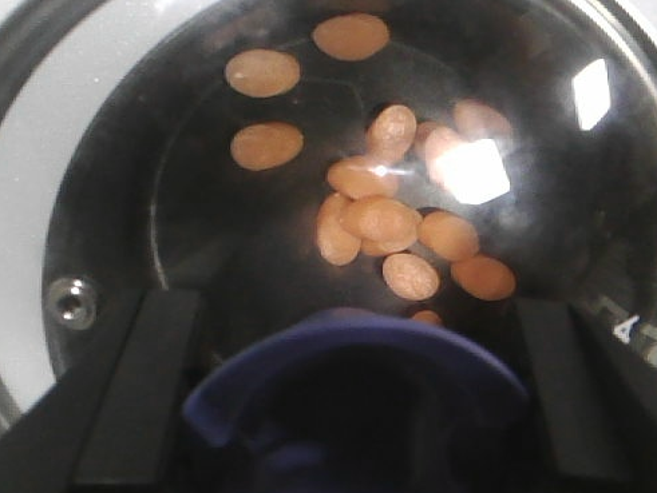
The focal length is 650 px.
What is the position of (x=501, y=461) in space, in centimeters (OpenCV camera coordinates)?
(2.5, 3.1, 9.7)

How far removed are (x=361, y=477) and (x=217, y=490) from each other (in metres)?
0.021

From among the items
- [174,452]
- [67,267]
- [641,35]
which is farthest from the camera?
[67,267]

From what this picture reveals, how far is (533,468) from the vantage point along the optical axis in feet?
0.291

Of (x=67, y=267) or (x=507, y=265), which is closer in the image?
(x=67, y=267)

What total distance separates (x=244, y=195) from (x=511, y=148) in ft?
0.329

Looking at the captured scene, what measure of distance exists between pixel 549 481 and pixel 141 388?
0.053 meters

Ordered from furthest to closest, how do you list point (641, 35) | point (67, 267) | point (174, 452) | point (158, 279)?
point (158, 279)
point (67, 267)
point (641, 35)
point (174, 452)

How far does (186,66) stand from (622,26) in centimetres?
13.7

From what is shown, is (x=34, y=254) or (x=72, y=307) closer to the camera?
(x=72, y=307)

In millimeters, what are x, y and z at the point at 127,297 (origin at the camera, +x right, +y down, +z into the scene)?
(-32, 8, 106)

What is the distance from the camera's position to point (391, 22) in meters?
0.225

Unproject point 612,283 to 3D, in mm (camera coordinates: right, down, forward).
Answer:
(96, 13, 221)

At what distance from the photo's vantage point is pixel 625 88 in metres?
0.194

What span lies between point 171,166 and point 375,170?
0.075 m

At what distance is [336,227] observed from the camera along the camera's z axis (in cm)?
25.4

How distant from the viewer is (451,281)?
266mm

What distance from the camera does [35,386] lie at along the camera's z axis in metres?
0.253

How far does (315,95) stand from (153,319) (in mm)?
155

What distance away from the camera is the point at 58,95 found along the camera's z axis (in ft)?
0.774

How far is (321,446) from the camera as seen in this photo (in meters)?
0.098

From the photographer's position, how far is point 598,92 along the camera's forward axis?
20.3 centimetres
